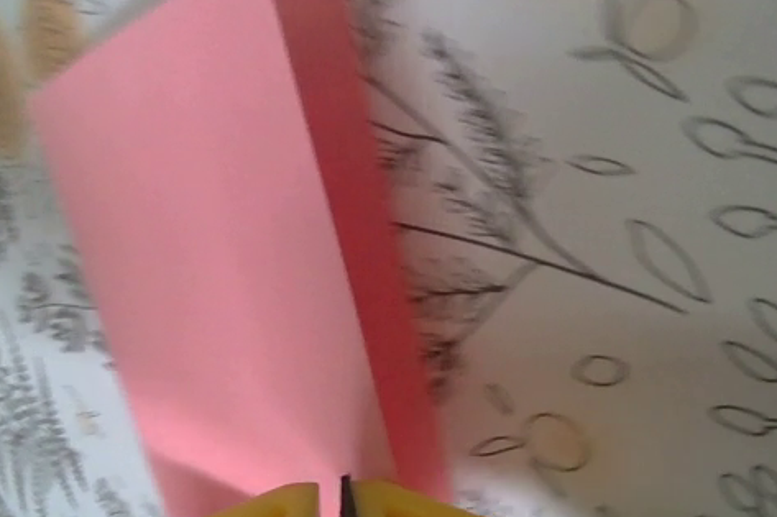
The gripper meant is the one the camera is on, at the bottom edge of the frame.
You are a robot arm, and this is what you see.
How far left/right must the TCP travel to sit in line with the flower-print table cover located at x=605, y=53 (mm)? Right by 30 mm.
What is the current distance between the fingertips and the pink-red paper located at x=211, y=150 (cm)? 7.0 cm.
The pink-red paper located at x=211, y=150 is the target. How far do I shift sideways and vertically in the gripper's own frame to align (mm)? Left by 23 mm, up by 39 mm.
